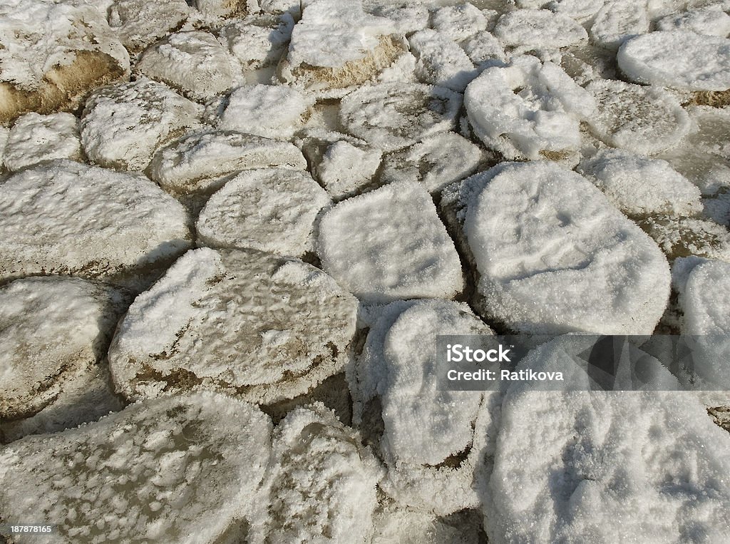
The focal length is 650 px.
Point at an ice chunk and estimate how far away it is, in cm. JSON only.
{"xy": [234, 329], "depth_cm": 185.1}
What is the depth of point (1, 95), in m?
2.504
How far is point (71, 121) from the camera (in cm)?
257.3
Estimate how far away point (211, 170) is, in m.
2.326
